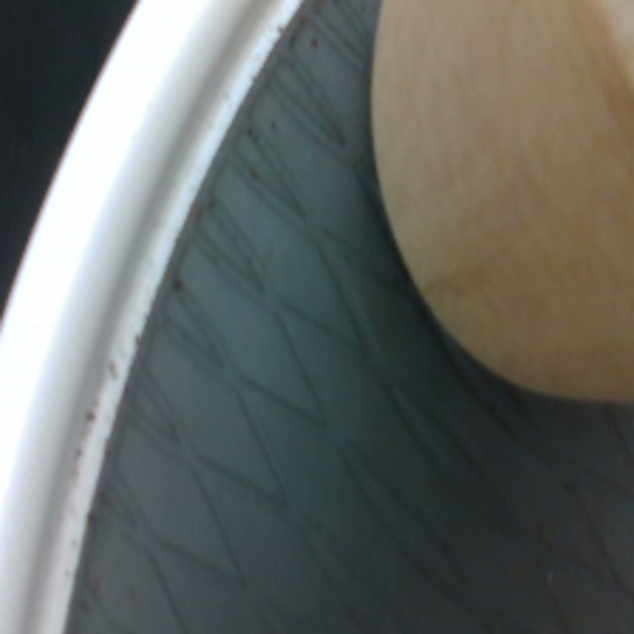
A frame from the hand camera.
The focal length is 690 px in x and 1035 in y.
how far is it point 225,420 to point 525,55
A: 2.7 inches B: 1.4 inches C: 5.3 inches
A
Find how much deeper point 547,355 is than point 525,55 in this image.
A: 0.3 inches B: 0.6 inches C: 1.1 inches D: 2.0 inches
C
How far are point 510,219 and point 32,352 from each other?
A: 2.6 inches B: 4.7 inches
A
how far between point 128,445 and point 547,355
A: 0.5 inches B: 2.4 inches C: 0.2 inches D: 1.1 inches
B
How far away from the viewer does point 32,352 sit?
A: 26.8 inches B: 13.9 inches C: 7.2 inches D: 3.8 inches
D
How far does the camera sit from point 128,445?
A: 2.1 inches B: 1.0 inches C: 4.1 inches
C
